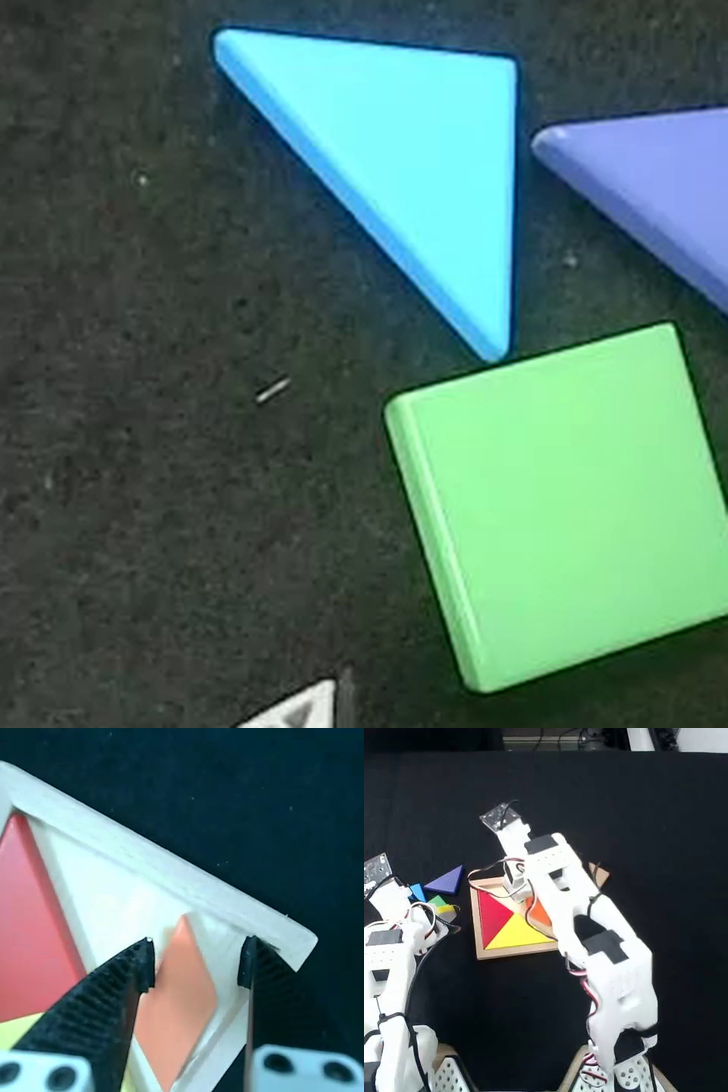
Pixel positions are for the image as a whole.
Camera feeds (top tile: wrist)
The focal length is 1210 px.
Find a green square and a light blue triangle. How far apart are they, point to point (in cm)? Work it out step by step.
Green square: pixel (572, 507), depth ≈ 13.9 cm
Light blue triangle: pixel (401, 167), depth ≈ 13.6 cm
Difference across the image ≈ 4.3 cm
Depth difference = 13.9 - 13.6 = 0.3 cm
Total distance = √(difference across the image² + depth difference²) = √(4.3² + 0.3²) = 4.3 cm
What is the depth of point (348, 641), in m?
0.143
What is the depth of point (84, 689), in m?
0.139
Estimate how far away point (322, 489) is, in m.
0.143
